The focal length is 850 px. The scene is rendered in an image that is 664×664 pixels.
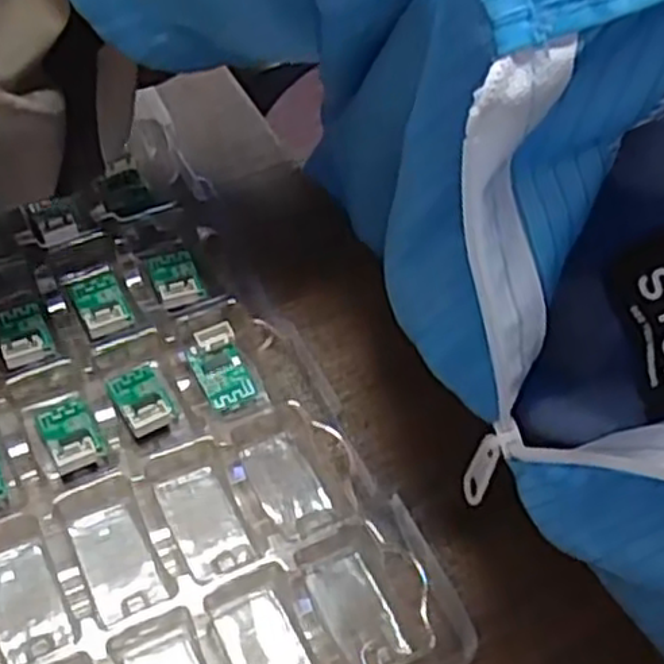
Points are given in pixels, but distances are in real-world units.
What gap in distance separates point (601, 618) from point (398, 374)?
0.10m

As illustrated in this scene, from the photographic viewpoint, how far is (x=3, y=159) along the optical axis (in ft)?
0.84

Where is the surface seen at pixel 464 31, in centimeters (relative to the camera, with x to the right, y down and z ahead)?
(2.8, -6.5, 19.8)

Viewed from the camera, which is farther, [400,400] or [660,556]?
[400,400]

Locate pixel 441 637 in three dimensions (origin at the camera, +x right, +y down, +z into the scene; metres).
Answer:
(0.031, 0.089, 0.245)

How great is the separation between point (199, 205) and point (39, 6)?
0.359 feet

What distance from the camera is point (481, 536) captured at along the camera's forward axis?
279 mm

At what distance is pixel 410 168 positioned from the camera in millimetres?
240

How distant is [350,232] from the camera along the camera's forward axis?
13.51 inches

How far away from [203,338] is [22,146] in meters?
0.09

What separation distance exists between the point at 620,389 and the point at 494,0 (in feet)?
0.38

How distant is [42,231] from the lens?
1.014 feet

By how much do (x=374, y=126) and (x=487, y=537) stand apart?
137 mm

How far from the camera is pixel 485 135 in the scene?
175 mm

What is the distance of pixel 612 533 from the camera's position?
21.3 cm

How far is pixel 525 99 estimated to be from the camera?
170 millimetres

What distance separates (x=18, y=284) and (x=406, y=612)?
0.17m

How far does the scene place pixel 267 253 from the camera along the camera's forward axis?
1.090 ft

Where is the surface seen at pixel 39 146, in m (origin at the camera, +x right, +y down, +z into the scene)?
(-0.089, -0.055, 0.254)
